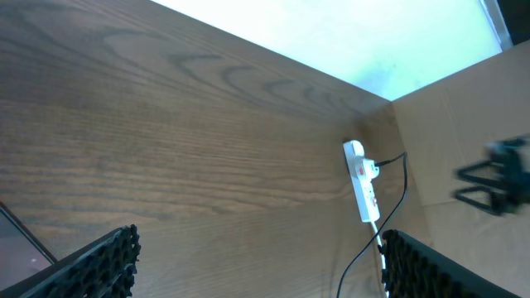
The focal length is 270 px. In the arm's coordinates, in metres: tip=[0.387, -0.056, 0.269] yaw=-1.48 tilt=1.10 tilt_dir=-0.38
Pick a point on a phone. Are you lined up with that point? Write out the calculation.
Phone: at (26, 257)
Spot straight below the gripper: (91, 266)
Error right in the picture ≈ -0.055 m
Error up in the picture ≈ 0.006 m
Picture right, in the arm's axes = (cos(yaw), sin(yaw)) = (cos(-1.48), sin(-1.48)) = (0.091, -0.996)
Picture up, in the arm's axes = (-sin(yaw), cos(yaw)) = (0.996, 0.091)
Move = error right * picture right + error up * picture up = -0.055 * (0.091, -0.996) + 0.006 * (0.996, 0.091) = (0.001, 0.055) m
Goal = tip + move = (0.387, -0.056) + (0.001, 0.055) = (0.388, -0.001) m
Length of the move = sqrt(0.001^2 + 0.055^2) = 0.055 m
Lined up (within 0.02 m)? 0.055 >= 0.02, so no
